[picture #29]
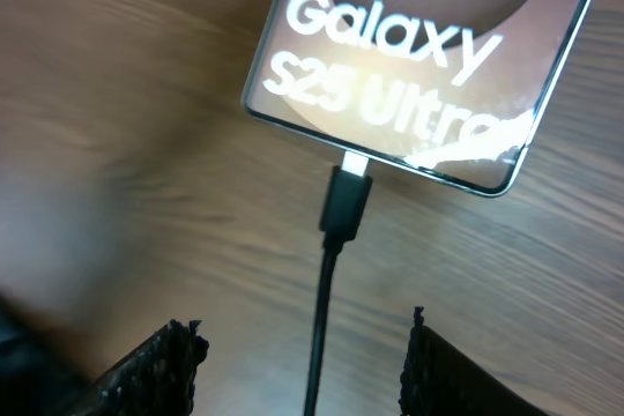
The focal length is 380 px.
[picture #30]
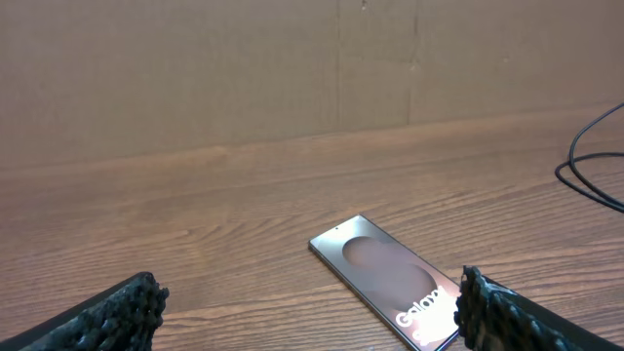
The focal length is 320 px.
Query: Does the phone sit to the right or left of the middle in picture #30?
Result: right
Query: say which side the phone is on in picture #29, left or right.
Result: right
